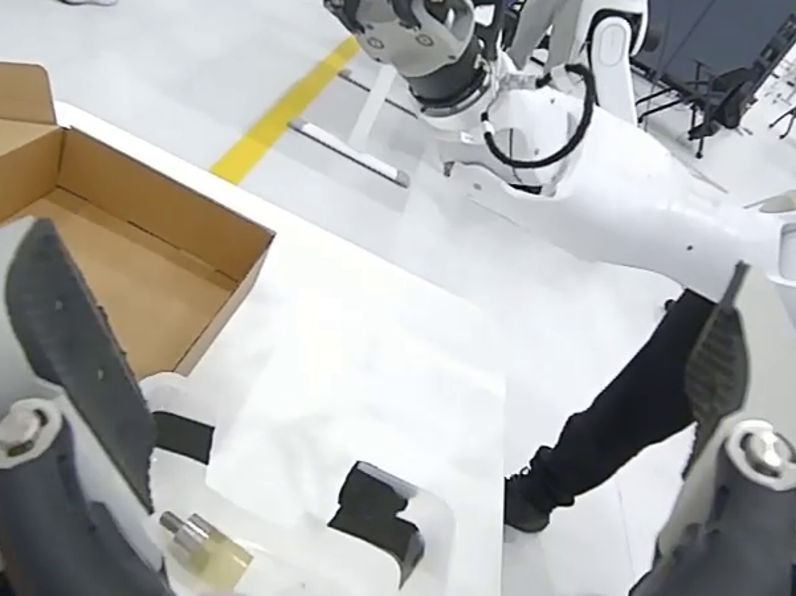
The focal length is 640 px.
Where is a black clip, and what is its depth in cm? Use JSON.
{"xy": [380, 521], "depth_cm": 38.2}
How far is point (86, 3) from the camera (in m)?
2.32
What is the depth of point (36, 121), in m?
0.55
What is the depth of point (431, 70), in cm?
41.9
